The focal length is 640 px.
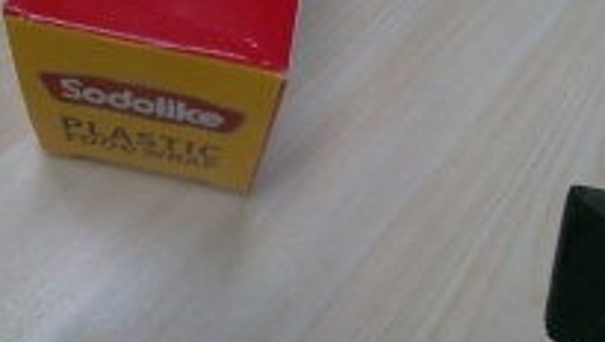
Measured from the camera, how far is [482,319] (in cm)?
16.3

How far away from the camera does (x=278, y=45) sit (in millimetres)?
114

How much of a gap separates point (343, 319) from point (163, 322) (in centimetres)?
4.2

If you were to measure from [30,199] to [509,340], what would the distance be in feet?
0.392

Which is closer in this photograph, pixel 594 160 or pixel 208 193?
pixel 208 193

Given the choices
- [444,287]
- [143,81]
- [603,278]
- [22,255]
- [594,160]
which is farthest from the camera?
[594,160]

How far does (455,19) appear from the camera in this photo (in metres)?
0.203

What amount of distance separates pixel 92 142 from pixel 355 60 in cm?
8.2

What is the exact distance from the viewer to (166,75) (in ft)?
0.378

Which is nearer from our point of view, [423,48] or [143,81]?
[143,81]

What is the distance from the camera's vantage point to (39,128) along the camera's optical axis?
13.6cm

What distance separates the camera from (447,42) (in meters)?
0.198

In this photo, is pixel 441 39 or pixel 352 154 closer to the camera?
pixel 352 154

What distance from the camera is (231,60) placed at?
11.1 cm

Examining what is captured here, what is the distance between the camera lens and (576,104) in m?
0.199

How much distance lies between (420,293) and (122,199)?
0.249 feet

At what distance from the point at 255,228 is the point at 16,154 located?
6.2cm

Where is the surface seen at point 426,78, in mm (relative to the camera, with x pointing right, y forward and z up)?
(34, 190, 26)

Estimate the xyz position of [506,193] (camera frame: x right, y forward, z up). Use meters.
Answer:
(0.053, 0.180, -0.006)

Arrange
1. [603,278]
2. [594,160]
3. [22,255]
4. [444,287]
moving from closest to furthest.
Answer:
[603,278], [22,255], [444,287], [594,160]

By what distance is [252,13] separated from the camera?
4.56 inches

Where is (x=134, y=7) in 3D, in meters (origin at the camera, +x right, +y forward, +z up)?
(-0.030, 0.111, 0.029)
